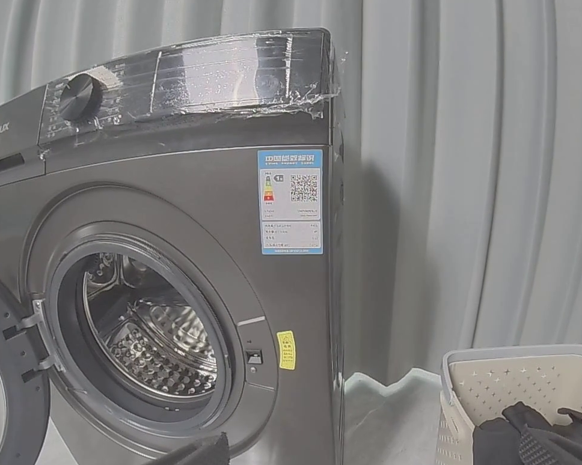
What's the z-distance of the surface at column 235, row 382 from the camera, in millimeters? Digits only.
405

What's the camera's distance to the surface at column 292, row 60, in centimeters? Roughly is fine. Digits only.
31

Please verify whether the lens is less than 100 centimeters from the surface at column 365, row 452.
yes

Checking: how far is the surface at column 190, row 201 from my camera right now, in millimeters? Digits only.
359

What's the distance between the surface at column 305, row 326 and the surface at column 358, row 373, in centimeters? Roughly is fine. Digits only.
75

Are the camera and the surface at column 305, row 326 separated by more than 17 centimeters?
yes

